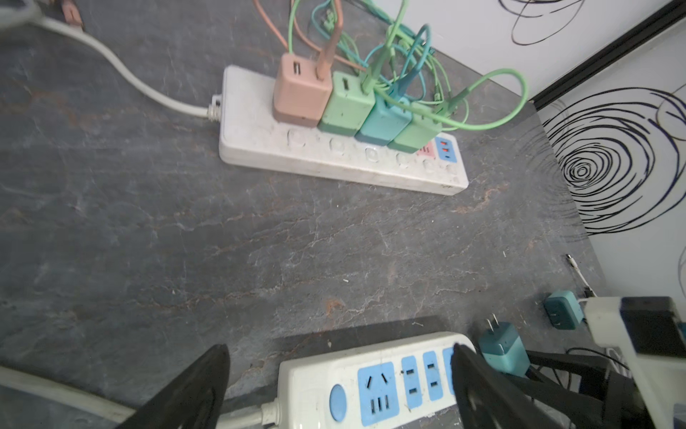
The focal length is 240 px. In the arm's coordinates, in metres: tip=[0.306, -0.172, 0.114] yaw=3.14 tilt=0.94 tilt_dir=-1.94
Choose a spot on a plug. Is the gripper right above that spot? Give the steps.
Plug: at (502, 346)
Spot straight below the gripper: (274, 341)
Gap right in the picture: about 0.226 m
Gap up in the picture: about -0.011 m
Picture right, in the arm's axes = (cos(yaw), sin(yaw)) = (cos(3.14), sin(3.14)) = (-1.000, 0.002)
Picture up, in the arm's axes = (-sin(yaw), cos(yaw)) = (-0.002, -1.000)
Move = gap right * picture right + gap up * picture up = 0.226 * (-1.000, 0.002) + (-0.011) * (-0.002, -1.000) = (-0.226, 0.011) m
Goal = tip + move = (0.306, -0.172) + (-0.226, 0.011) = (0.080, -0.161) m
Length of the move = sqrt((-0.226)^2 + 0.011^2) = 0.226 m
Lined up (within 0.02 m)? 0.226 >= 0.02, so no
